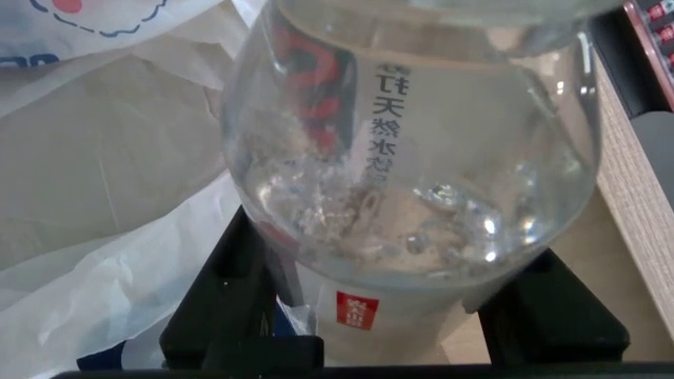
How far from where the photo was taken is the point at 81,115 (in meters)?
0.213

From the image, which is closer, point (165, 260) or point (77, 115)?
point (165, 260)

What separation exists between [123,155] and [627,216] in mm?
314

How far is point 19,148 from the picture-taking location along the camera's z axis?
0.615 ft

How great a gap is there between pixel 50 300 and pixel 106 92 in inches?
6.63

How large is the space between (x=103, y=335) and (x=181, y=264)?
0.111 feet

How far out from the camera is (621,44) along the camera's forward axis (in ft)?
4.698

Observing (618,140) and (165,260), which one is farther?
(618,140)

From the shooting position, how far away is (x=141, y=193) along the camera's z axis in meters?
0.224

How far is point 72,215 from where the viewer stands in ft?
0.634

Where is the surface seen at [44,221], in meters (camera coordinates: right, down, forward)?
(-0.155, 0.019, 0.184)

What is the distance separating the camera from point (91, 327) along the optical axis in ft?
0.363

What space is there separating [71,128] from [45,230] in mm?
63

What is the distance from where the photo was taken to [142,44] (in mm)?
244

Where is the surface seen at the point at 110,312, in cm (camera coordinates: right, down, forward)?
(-7.6, 4.3, 11.5)

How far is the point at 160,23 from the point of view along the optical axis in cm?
22.8

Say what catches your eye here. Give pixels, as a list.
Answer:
- bottle (421, 190)
